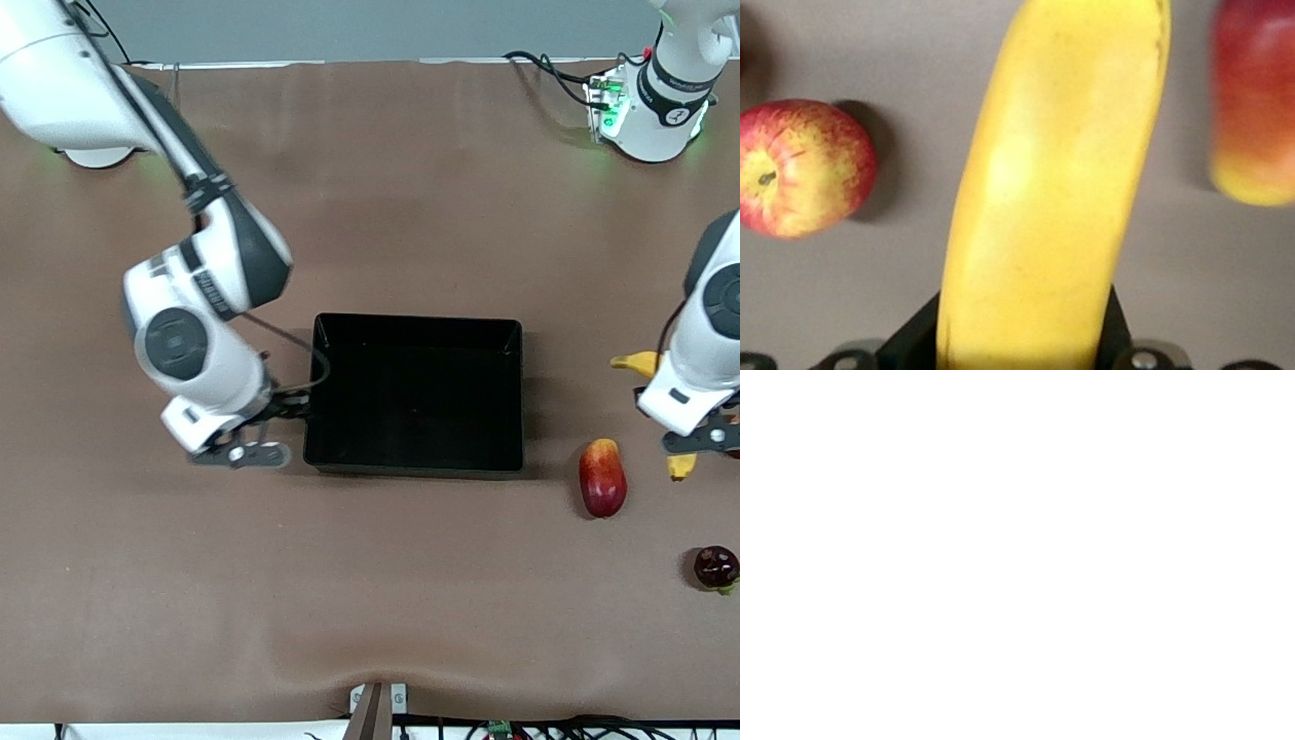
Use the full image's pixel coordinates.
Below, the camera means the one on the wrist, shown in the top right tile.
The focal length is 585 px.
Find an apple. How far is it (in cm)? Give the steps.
Location: (794, 169)
Edge pixels: (776, 100), (813, 232)
Size in the image = sqrt((813 - 776)**2 + (232 - 100)**2) = 137 px
True size ~ 6.9 cm
Distance = focal length * true size / size in the image = 585 * 6.9 / 137 = 29.5 cm
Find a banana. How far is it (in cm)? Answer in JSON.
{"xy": [1056, 197], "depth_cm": 11.5}
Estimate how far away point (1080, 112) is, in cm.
11.4
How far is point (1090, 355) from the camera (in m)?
0.123
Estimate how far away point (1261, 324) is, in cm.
29.7
